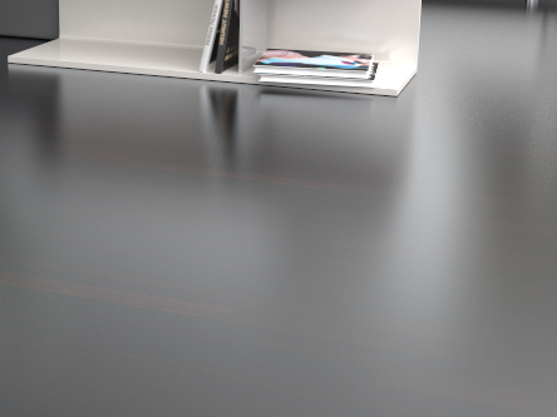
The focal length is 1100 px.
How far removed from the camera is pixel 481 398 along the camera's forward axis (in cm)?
114

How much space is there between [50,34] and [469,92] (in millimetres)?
1181

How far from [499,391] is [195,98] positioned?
1367mm

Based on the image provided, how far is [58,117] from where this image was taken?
2199 mm

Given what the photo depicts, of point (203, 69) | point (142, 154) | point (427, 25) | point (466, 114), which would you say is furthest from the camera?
point (427, 25)

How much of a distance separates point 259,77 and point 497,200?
3.02 ft

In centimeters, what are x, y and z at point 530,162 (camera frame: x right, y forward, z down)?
(45, 199, -8)

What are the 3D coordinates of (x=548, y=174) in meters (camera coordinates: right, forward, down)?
(0.47, 1.91, -0.06)

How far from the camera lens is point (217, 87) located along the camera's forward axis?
8.22ft

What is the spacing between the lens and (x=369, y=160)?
196 cm

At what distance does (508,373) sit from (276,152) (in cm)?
89

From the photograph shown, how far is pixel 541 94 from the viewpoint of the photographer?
2.53 meters

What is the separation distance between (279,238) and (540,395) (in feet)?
1.70

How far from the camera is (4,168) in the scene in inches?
73.0

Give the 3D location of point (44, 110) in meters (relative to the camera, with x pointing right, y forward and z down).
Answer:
(-0.48, 2.25, -0.20)

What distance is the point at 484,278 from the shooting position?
1.45 m

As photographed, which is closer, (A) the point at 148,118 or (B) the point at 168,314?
(B) the point at 168,314

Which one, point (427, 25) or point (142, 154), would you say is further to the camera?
point (427, 25)

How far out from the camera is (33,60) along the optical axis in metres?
2.68

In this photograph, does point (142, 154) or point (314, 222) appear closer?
point (314, 222)

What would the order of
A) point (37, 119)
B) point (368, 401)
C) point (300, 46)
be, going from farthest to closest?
point (300, 46), point (37, 119), point (368, 401)

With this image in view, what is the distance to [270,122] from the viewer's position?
2.21m

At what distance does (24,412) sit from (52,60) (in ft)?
5.58
